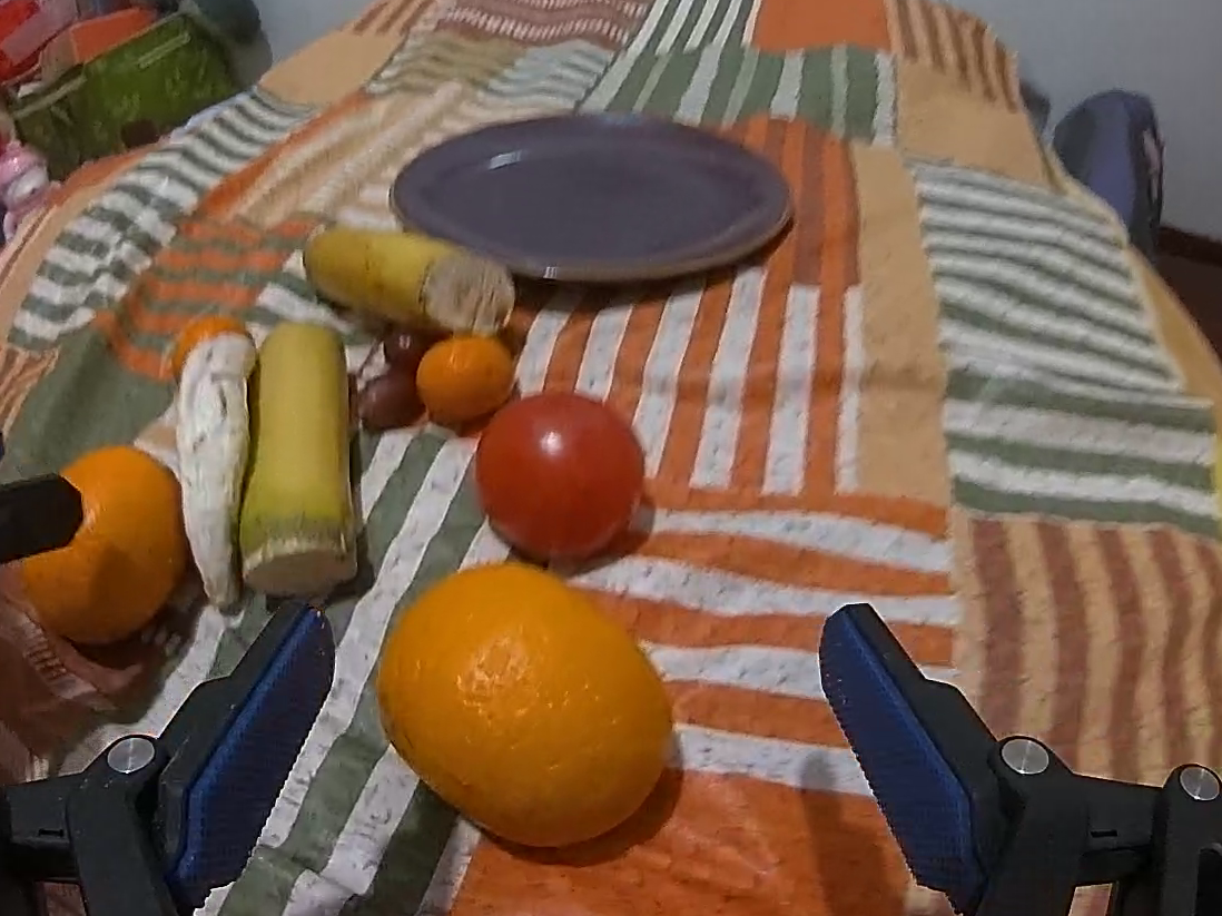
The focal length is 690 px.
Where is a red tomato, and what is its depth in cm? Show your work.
Position in the image: (558, 464)
Opposite edges: (475, 476), (642, 476)
Apparent span = 642 − 475 = 167 px
Actual span ≈ 4.7 cm
Distance = focal length × actual span / apparent span = 690 × 4.7 / 167 = 19.4 cm
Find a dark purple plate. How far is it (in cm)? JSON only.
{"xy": [564, 198], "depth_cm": 33.4}
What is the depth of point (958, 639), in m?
0.16
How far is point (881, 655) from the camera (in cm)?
8.9
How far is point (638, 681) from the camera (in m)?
0.13
